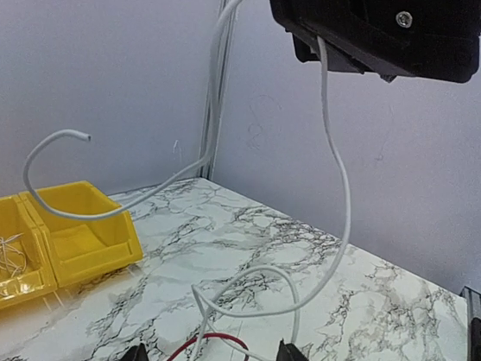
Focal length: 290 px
Relative to the gripper, the yellow bin at (x=3, y=217) is on the left.
Best lateral move for the gripper to line up with the yellow tray at (x=107, y=236): left.
